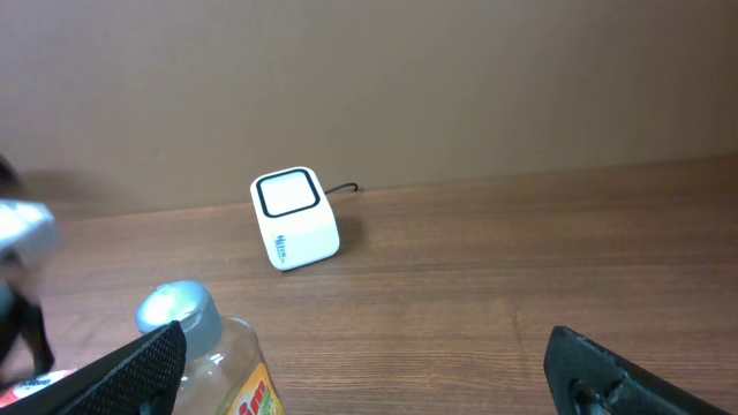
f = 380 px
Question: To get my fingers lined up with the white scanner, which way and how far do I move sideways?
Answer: 8.6cm left

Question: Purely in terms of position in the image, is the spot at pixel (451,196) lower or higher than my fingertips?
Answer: higher

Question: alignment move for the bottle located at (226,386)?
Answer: 6.3cm left, then 7.4cm down

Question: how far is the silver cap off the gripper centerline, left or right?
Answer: 8.0cm left

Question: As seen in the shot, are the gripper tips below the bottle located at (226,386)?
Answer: no

